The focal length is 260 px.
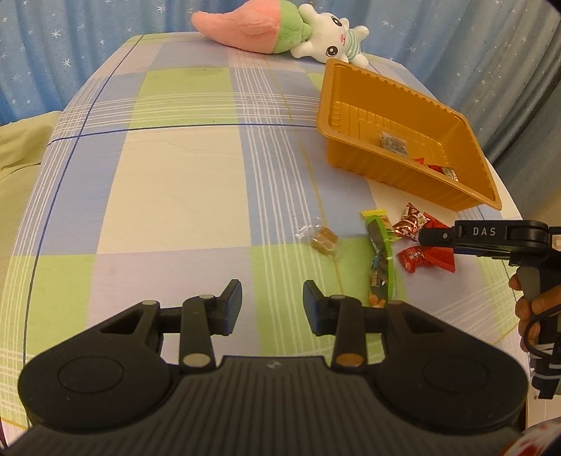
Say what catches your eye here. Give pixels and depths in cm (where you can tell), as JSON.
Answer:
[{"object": "long green packet", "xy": [380, 255], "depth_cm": 22.2}, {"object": "tray", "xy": [403, 140]}, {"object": "small brown candy", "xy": [319, 239], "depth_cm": 23.8}]

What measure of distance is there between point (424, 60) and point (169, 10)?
89.0 centimetres

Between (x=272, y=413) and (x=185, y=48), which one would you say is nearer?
(x=272, y=413)

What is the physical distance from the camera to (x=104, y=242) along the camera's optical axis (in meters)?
0.21

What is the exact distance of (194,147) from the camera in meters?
0.29

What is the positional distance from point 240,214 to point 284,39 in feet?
1.25

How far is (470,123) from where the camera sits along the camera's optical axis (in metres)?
0.99

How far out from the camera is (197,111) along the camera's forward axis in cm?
32.5

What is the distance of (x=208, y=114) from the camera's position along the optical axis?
0.33 meters

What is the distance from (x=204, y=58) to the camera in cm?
42.3

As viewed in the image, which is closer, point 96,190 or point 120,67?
point 96,190

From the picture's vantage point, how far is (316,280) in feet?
0.75

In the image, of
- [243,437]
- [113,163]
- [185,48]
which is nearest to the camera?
[243,437]

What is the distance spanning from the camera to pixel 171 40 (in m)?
0.47

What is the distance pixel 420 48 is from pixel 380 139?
2.354 ft

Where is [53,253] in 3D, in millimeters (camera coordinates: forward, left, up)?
(189, 218, -30)

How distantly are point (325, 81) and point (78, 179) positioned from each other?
1.078 ft

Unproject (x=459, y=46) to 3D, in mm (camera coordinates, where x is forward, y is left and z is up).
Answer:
(608, -684, 650)
